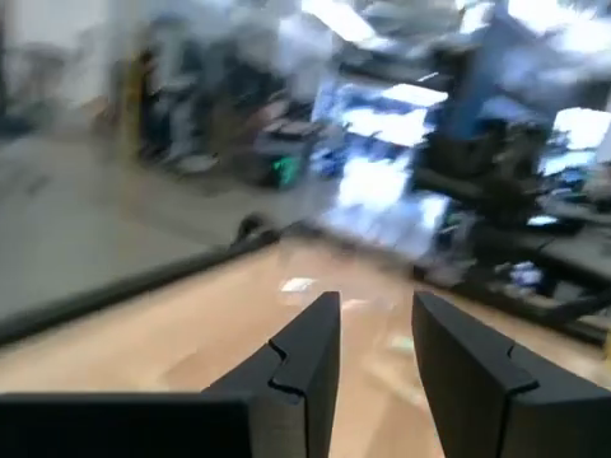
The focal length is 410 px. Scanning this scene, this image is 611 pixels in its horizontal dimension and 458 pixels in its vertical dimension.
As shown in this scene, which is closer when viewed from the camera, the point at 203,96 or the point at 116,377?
the point at 116,377

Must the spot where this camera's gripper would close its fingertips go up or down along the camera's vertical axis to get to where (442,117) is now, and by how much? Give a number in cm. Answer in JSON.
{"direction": "up", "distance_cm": 36.3}

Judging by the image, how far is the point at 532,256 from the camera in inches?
39.79

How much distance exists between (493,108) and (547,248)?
1.692 feet

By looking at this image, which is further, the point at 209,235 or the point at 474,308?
the point at 209,235

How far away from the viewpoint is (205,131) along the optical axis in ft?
17.001

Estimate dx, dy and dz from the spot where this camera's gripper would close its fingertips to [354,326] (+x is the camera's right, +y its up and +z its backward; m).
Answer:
(0.047, -0.107, -0.428)

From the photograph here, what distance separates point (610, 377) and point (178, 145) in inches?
203.14

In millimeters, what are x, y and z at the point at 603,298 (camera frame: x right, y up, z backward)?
(483, -112, -627)

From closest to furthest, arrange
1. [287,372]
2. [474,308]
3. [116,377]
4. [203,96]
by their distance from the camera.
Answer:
[287,372] < [116,377] < [474,308] < [203,96]

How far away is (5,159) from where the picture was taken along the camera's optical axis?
139.15 inches

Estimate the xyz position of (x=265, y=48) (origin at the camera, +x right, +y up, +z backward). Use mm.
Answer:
(-475, 2176, -5034)

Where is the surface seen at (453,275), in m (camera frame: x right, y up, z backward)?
(0.279, -0.087, -0.755)

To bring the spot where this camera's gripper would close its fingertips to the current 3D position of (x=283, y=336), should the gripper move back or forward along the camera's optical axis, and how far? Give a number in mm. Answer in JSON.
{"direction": "back", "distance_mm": 30}

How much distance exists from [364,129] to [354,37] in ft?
3.529

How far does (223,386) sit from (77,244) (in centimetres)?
291.7

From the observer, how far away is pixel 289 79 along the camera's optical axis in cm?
513.8

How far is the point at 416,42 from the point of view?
4.746 metres

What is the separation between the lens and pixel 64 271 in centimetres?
227.8

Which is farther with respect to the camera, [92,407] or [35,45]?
[35,45]

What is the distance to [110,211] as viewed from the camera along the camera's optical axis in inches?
131.34

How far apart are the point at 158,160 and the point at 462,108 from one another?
4.523 m

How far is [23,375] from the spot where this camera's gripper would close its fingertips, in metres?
0.347

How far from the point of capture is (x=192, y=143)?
518.0cm

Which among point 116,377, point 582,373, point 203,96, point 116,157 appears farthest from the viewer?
point 203,96

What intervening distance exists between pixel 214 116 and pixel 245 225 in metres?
4.676

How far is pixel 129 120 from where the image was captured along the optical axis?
462.1cm
